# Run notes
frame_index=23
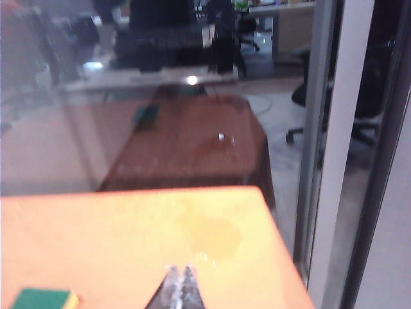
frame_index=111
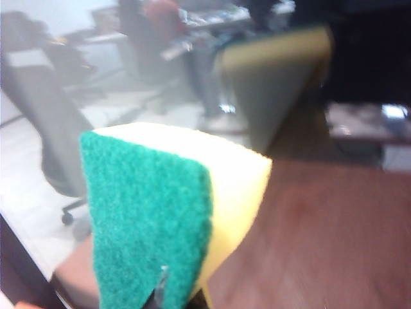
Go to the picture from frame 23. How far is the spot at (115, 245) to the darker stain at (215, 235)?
0.154 metres
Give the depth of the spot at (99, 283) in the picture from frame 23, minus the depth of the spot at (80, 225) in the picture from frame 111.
-0.285 metres
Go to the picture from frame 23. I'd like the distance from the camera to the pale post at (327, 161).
0.472 metres
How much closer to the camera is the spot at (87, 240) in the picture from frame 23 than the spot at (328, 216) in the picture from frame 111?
0.092 metres
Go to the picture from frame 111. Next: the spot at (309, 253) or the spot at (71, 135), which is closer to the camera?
The spot at (309, 253)
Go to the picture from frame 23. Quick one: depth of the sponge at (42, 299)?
0.351 metres
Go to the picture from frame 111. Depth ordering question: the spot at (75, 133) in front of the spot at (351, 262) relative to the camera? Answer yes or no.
No
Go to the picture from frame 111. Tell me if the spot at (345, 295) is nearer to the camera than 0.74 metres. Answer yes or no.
Yes
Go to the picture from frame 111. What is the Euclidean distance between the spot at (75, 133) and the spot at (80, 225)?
0.216 metres
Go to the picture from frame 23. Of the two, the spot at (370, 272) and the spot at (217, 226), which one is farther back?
The spot at (370, 272)
